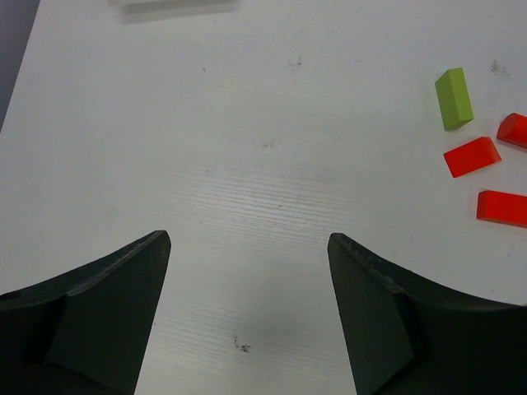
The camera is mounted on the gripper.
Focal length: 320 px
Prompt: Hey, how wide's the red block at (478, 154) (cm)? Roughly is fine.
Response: 2 centimetres

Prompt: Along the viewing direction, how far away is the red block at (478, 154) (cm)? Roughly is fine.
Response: 28 centimetres

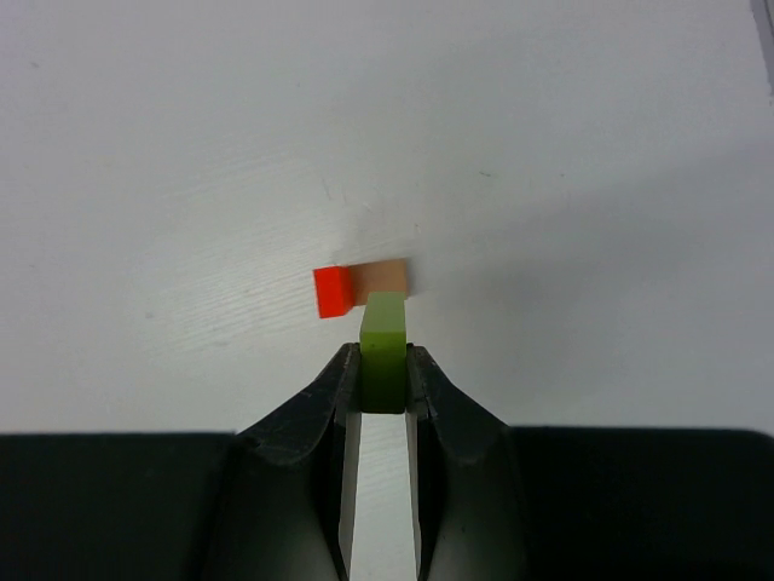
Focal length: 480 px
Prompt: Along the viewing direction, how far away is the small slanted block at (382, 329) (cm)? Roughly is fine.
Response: 14 centimetres

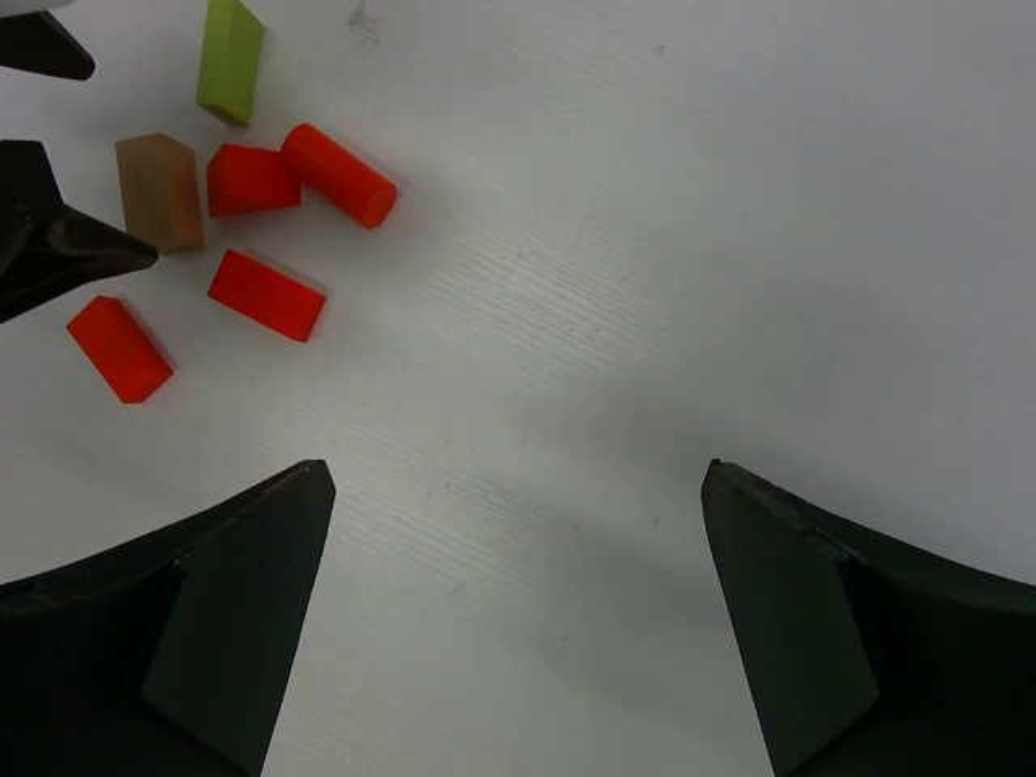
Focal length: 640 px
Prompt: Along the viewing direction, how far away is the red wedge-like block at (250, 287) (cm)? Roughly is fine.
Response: 30 centimetres

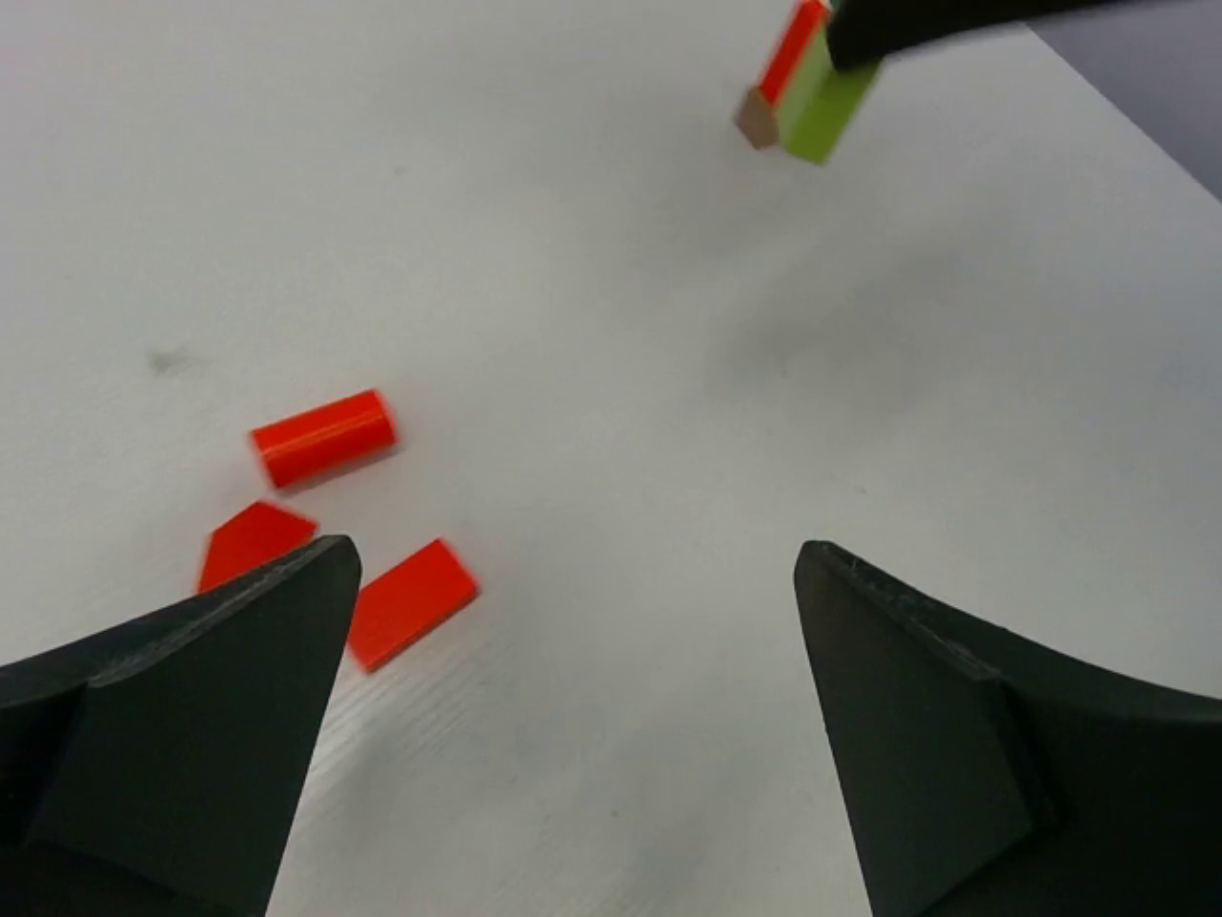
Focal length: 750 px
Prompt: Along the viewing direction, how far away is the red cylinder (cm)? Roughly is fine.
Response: 28 centimetres

